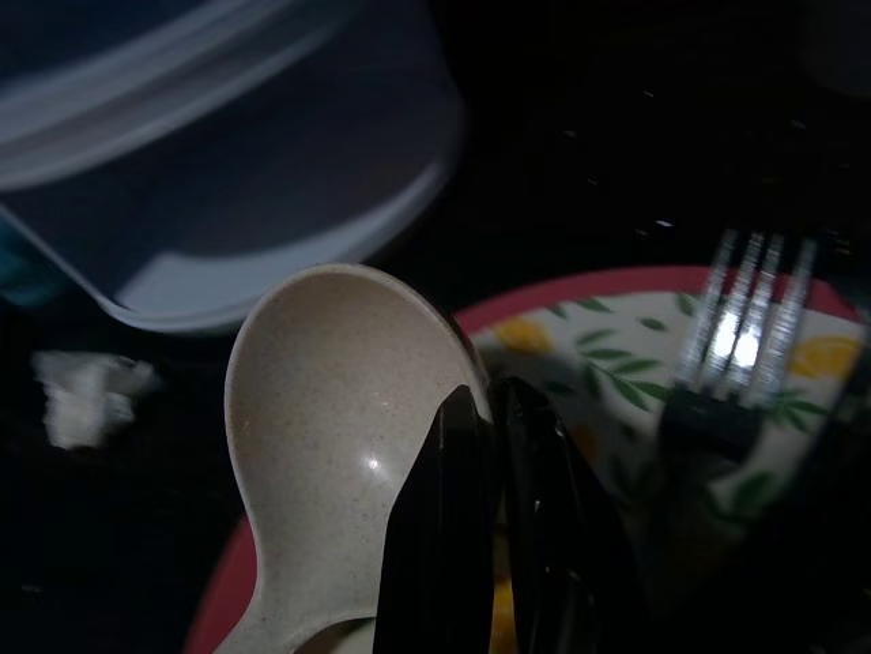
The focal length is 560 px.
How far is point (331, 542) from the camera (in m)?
0.14
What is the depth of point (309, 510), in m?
0.14
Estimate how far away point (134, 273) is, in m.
0.28
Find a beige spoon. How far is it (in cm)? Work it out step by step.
Position in the image: (346, 364)
Opposite edges: (351, 617), (360, 265)
Apparent size = √((360 − 351)² + (617 − 265)²) = 352 px
Real size ≈ 8.0 cm
Depth = focal length × real size / apparent size = 560 × 8.0 / 352 = 12.7 cm
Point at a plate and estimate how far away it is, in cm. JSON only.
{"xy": [594, 337], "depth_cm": 16.8}
